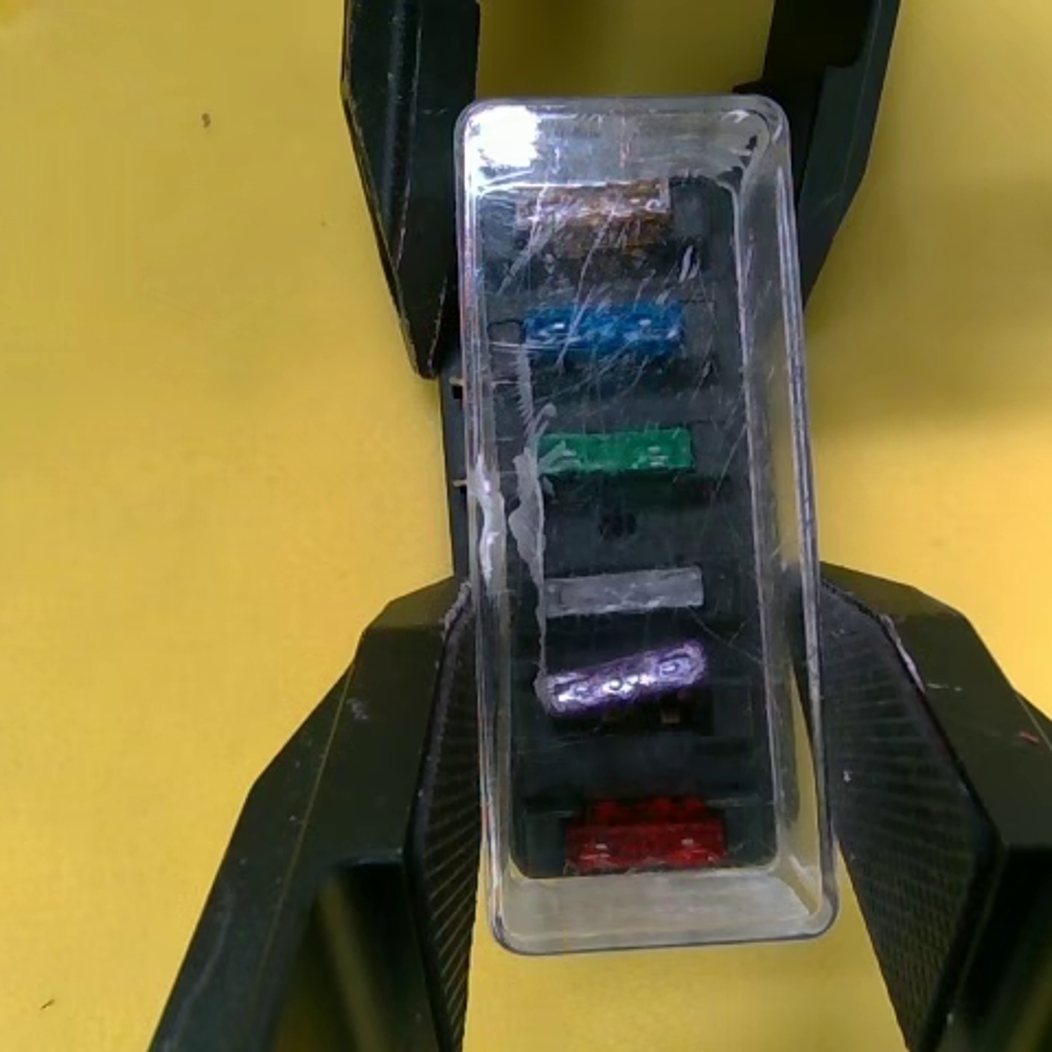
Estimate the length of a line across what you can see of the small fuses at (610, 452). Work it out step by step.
Physical size: about 1.7 cm
Edges: (541, 455), (690, 449)
Size in the image = sqrt((690 - 541)^2 + (455 - 449)^2) = 149 px
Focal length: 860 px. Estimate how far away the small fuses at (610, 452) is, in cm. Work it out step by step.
Depth = focal length * physical size / size in the image = 860 * 1.7 / 149 = 9.8 cm
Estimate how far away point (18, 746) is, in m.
0.122
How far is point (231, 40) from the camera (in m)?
0.132
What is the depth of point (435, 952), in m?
0.064
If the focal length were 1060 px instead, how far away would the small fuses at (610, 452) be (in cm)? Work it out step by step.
Depth = focal length * physical size / size in the image = 1060 * 1.7 / 149 = 12.1 cm
